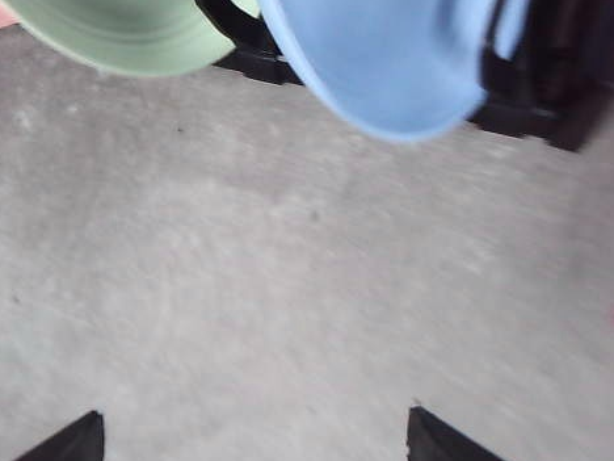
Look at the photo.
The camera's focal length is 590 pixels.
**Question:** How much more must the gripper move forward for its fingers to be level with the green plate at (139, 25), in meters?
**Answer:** Around 0.229 meters.

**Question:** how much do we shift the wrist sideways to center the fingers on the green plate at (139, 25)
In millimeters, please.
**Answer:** Left: 59 millimeters.

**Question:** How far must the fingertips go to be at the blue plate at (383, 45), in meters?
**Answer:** Around 0.206 meters.

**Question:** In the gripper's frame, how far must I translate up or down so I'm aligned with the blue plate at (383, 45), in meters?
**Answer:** Up: 0.077 meters.

